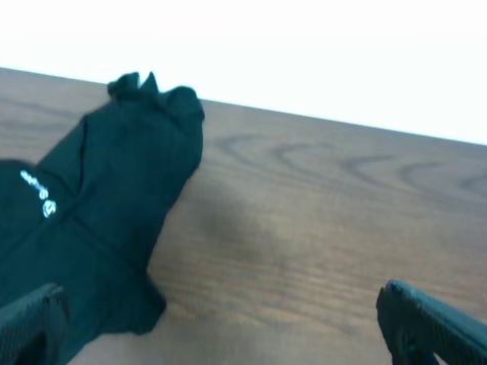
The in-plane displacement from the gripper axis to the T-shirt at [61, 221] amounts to 18.4 cm to the left and 13.0 cm down.
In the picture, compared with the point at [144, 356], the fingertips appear higher.
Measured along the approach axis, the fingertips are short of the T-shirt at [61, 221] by 24.2 cm.
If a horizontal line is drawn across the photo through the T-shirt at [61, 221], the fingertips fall below it.
